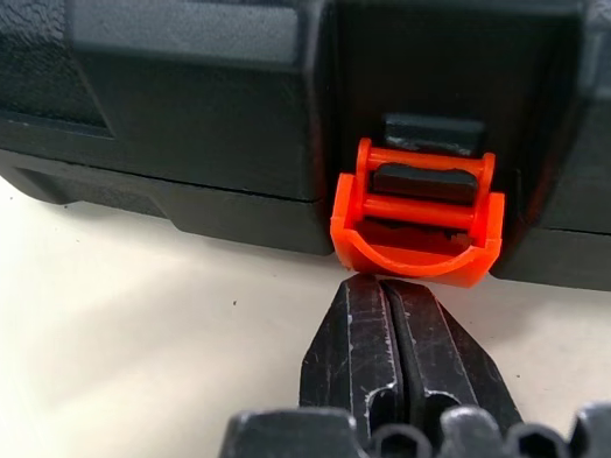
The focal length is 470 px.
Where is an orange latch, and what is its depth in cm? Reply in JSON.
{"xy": [395, 235], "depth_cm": 8.1}
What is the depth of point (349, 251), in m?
0.078
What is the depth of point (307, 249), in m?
0.103
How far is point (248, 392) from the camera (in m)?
0.101
